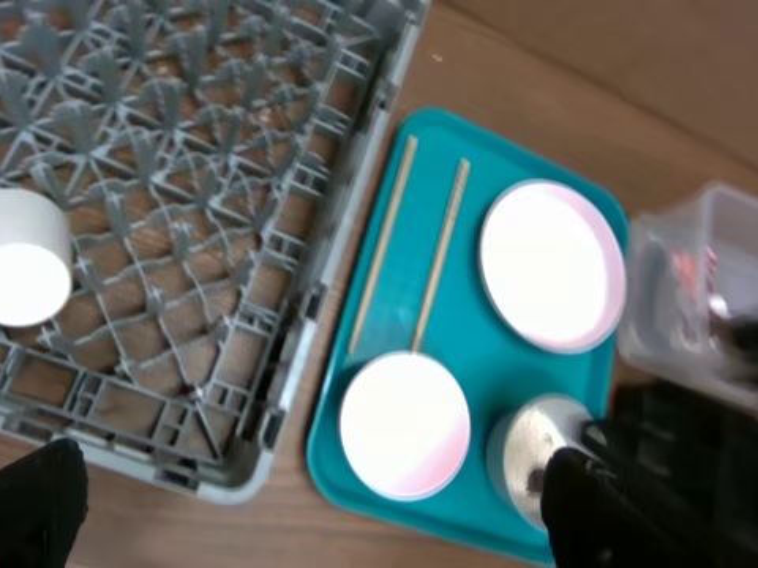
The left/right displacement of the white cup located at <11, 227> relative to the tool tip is 0.19 m to the left.
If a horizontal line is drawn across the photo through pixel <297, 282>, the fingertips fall below it.
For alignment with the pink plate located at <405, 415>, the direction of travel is right.
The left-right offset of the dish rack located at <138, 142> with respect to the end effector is 0.14 m to the left.
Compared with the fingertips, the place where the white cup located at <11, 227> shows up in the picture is higher.
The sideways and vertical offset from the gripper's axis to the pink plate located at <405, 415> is 0.08 m to the right and 0.24 m down.
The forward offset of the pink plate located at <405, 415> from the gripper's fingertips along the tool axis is 0.29 m.
